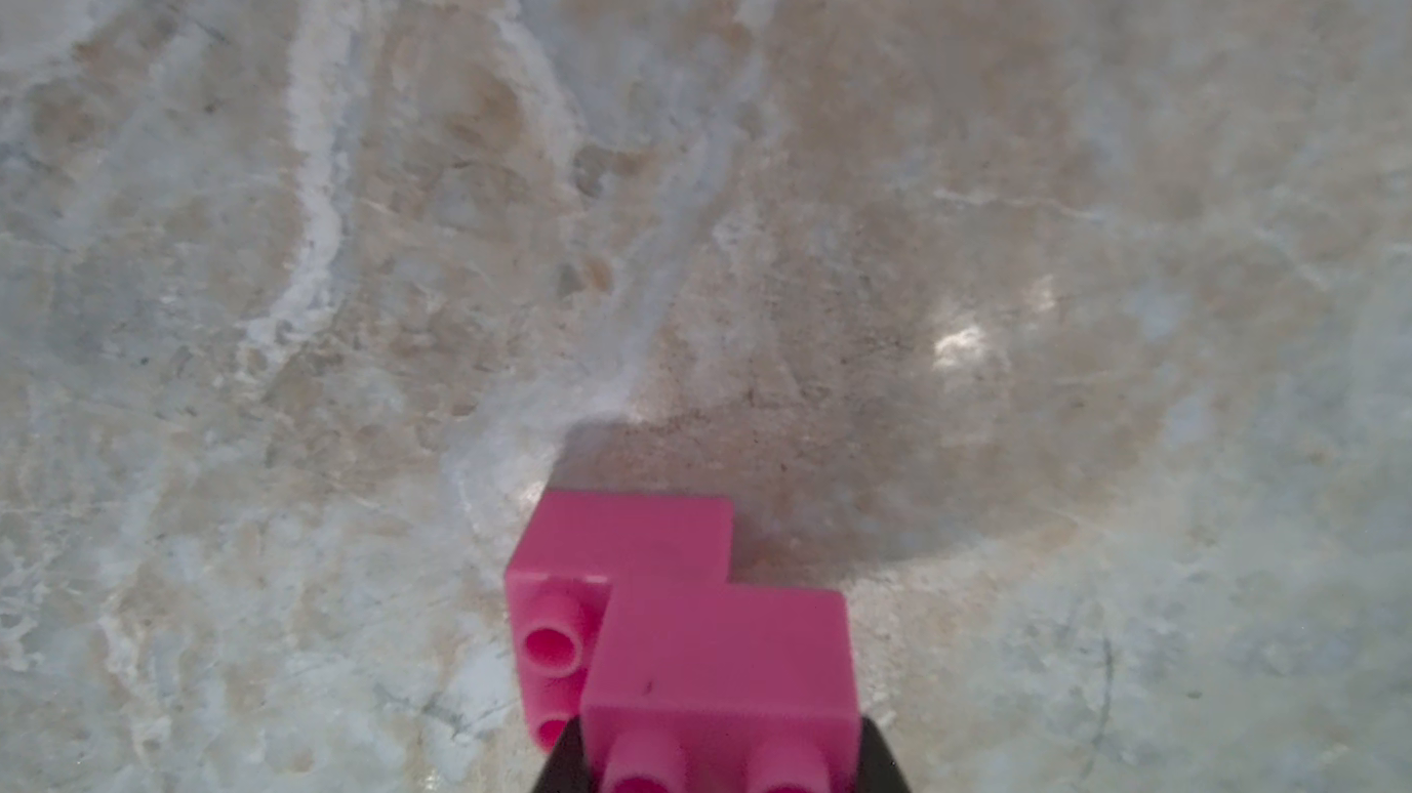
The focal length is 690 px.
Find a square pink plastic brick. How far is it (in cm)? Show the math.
Location: (724, 686)
Edges: (587, 745), (855, 762)
Span in pixels = sqrt((855 - 587)^2 + (762 - 745)^2) = 269 px
Real span ≈ 3.0 cm
Depth = focal length * real span / span in pixels = 690 * 3.0 / 269 = 7.7 cm
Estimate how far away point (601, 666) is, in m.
0.081
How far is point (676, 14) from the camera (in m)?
0.086
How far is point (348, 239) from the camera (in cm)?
10.0
